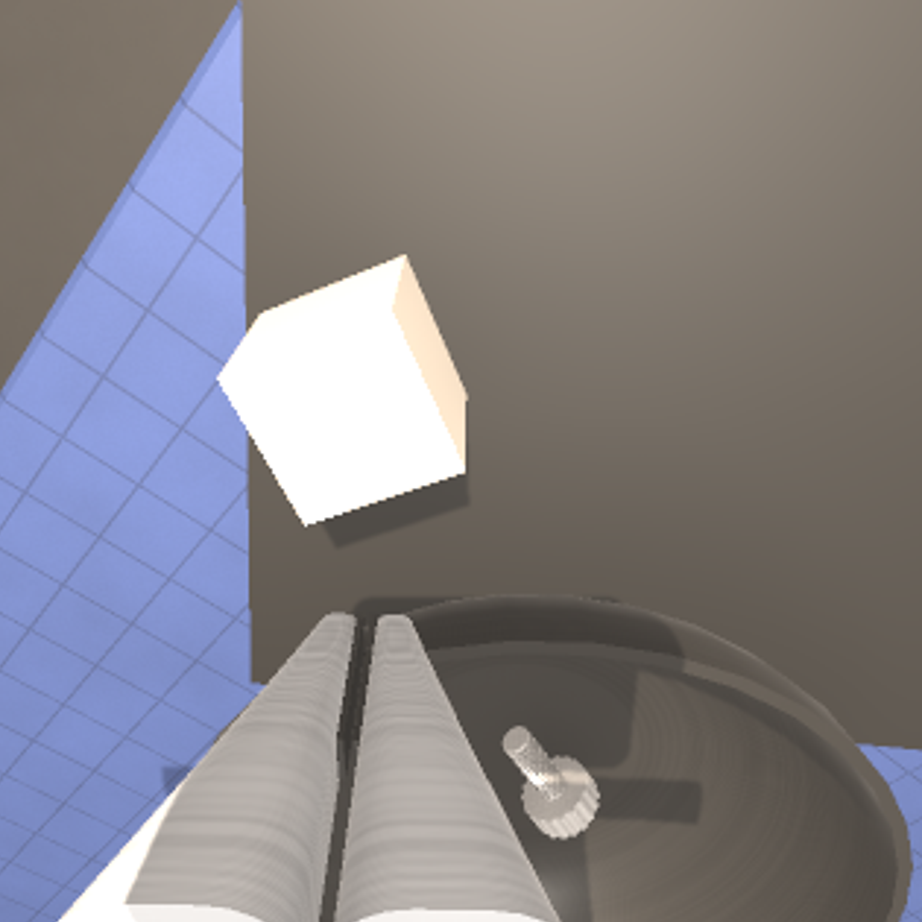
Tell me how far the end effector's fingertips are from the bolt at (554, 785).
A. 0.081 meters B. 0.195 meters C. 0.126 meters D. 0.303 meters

C

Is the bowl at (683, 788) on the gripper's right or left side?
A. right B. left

A

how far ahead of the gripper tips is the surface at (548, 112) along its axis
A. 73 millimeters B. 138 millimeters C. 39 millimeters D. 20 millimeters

A

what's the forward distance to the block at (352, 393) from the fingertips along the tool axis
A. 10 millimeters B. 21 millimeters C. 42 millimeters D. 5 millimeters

C

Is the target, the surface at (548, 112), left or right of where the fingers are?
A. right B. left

A

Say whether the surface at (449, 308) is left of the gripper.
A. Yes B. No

B

